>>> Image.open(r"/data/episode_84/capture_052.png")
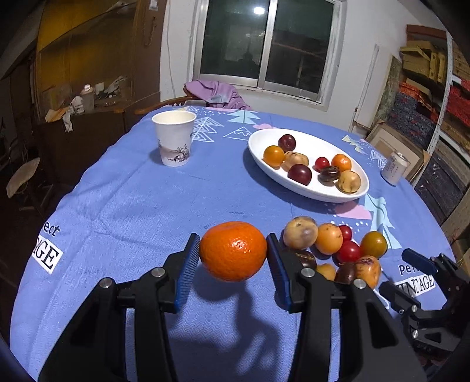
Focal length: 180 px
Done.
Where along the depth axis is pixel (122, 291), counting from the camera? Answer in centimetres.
6.5

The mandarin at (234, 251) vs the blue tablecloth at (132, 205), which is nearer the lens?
mandarin

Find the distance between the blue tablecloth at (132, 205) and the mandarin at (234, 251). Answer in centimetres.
17.6

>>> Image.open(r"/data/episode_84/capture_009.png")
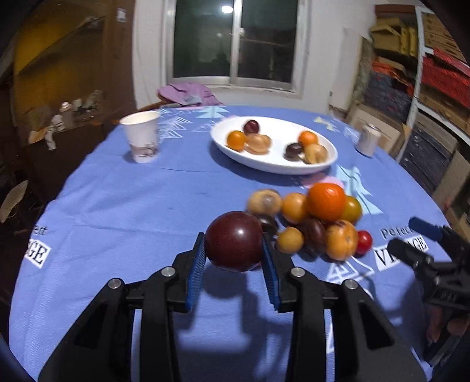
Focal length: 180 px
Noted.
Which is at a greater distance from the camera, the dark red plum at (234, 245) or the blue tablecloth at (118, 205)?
blue tablecloth

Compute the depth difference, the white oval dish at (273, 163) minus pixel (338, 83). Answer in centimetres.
-92.8

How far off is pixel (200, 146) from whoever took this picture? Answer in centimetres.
36.3

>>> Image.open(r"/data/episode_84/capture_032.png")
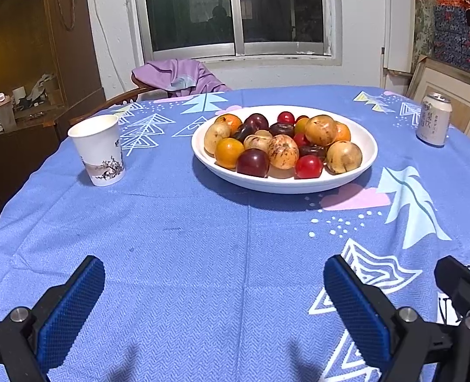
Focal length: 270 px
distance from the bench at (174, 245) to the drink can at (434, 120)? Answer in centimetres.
47.6

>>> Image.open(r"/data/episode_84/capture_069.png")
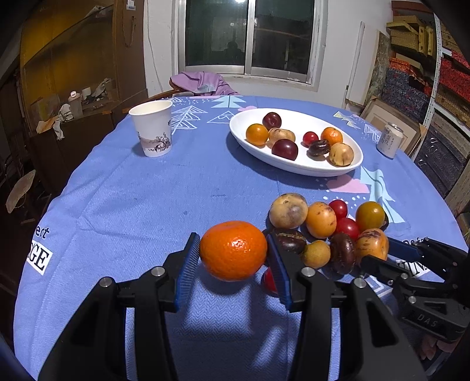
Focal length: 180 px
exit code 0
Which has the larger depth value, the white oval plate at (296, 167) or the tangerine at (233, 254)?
white oval plate

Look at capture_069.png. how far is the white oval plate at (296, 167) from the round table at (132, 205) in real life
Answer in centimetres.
21.3

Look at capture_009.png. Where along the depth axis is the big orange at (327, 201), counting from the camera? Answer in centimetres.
15.8

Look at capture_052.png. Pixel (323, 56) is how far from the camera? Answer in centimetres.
106.5

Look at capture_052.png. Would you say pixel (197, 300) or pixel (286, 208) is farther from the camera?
pixel (286, 208)

